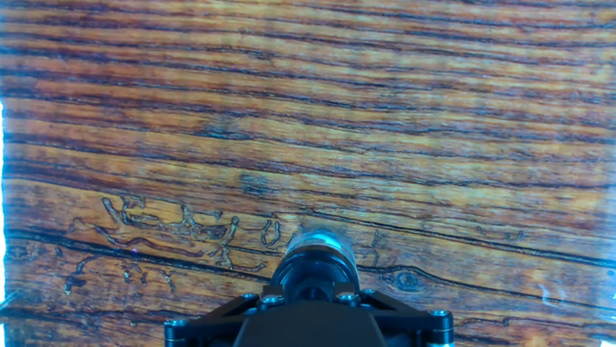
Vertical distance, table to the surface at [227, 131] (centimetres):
0
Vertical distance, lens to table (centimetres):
42
